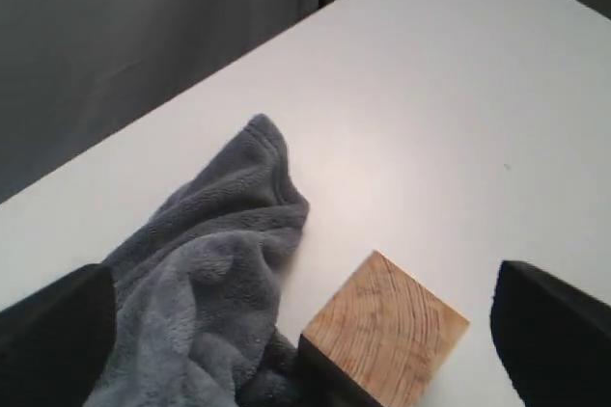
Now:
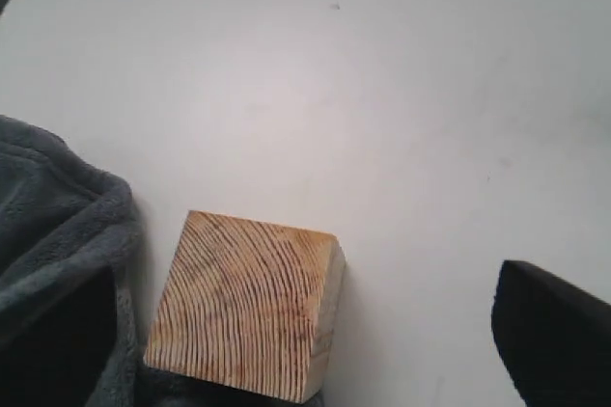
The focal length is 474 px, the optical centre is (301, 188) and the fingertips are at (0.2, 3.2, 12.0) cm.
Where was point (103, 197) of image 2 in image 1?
[295, 205]
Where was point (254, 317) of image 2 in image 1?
[391, 347]
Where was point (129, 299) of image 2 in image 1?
[279, 282]
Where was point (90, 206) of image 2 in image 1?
[284, 207]
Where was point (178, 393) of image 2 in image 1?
[281, 372]
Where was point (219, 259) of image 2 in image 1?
[382, 294]
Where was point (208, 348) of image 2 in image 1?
[351, 348]
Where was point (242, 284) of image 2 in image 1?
[391, 319]
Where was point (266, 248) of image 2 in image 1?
[419, 305]
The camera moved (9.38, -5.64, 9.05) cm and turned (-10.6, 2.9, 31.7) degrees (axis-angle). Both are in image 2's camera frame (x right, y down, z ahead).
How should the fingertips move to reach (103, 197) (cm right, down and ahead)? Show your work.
In image 1: (295, 205)
Lens distortion: small
Corrected for the turn = (295, 205) rotated by (10.6, -2.9, -31.7) degrees = (258, 128)
Parallax in x = 258 - 103 = 155 px
Pixels from centre = 258 - 301 = -43 px
Depth = (focal length * move right - pixels from centre * move ahead) / parallax = (474 * 9.38 - (-43) * 9.05) / 155 = (4446.12 - (-389.15)) / 155 = 4835.27 / 155 = 31.2 cm
Right of the camera ~ -12.9 cm
Down from the camera ~ 0.5 cm
From the fingertips = (right, down, depth) - fingertips = (-12.9, 0.5, 31.2) - (0.2, 3.2, 12.0) = (-13.1, -2.7, 19.2) cm
Is that point where the fingertips would close? no
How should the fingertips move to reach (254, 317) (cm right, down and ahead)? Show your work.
In image 1: (391, 347)
Lens distortion: small
Corrected for the turn = (391, 347) rotated by (10.6, -2.9, -31.7) degrees = (409, 197)
Parallax in x = 409 - 254 = 155 px
Pixels from centre = 409 - 301 = 108 px
Depth = (focal length * move right - pixels from centre * move ahead) / parallax = (474 * 9.38 - 108 * 9.05) / 155 = (4446.12 - 977.4) / 155 = 3468.72 / 155 = 22.4 cm
Right of the camera = (x - centre x) * depth / focal length = (254 - 301) * 22.4 / 474 = -2.2 cm
Down from the camera = (y - centre y) * depth / focal length = (317 - 188) * 22.4 / 474 = 6.1 cm
From the fingertips = (right, down, depth) - fingertips = (-2.2, 6.1, 22.4) - (0.2, 3.2, 12.0) = (-2.4, 2.9, 10.4) cm
Is that point where the fingertips would close? no
